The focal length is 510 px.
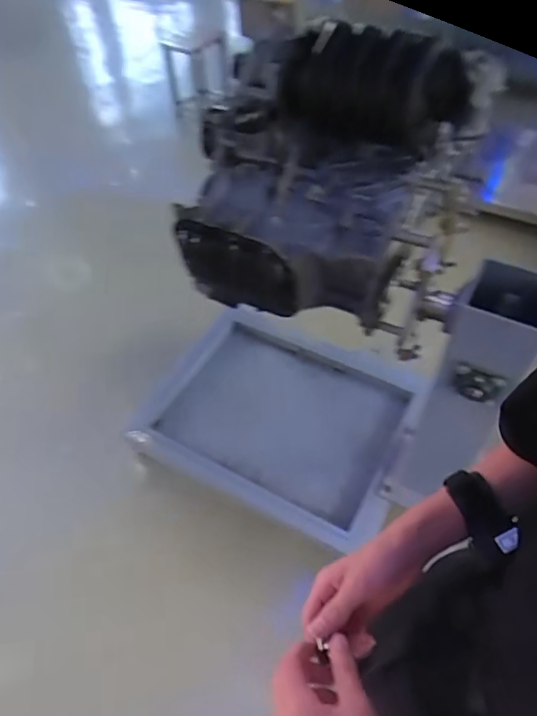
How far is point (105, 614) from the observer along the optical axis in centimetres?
142.4

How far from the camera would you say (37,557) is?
4.675ft

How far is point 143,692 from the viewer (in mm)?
1397

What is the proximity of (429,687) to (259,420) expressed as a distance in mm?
1036

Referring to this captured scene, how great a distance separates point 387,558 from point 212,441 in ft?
3.251

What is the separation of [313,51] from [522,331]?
0.608 meters

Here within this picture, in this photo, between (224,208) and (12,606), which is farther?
(12,606)

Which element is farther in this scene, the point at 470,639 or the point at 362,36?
the point at 362,36

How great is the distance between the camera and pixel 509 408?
48.0 cm

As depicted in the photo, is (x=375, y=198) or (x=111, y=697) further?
(x=111, y=697)

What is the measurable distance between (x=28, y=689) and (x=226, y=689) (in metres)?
0.535

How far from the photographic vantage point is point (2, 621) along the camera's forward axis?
142.5 cm

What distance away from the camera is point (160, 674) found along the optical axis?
56.02 inches

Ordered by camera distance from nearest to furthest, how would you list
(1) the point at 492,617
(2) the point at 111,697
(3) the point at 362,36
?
1. (1) the point at 492,617
2. (3) the point at 362,36
3. (2) the point at 111,697

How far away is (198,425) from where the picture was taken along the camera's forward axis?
56.85 inches

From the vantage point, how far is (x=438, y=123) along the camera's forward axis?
39.43 inches

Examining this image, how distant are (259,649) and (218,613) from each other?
0.159 metres

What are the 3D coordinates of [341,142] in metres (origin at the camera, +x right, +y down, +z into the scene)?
(0.140, -0.412, 0.978)

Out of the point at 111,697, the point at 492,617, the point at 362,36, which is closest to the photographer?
the point at 492,617

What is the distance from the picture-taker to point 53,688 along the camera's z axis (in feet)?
4.485

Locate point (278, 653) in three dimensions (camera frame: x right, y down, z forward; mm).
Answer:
(28, 861, 1491)

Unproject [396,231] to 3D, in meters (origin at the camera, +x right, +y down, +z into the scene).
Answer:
(0.229, -0.227, 0.915)

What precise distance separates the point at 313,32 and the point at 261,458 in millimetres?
1000
